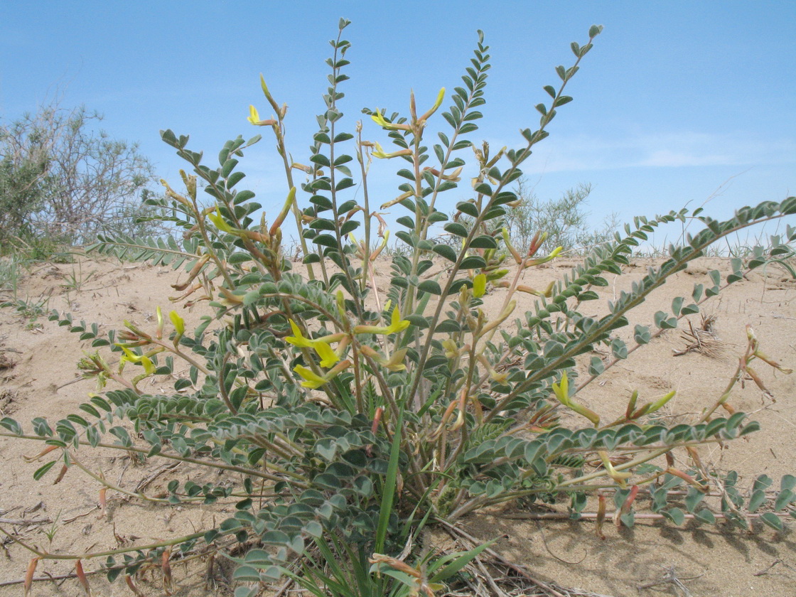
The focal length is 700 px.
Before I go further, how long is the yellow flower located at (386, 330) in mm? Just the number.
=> 26
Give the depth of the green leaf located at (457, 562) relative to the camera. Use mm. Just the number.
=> 350
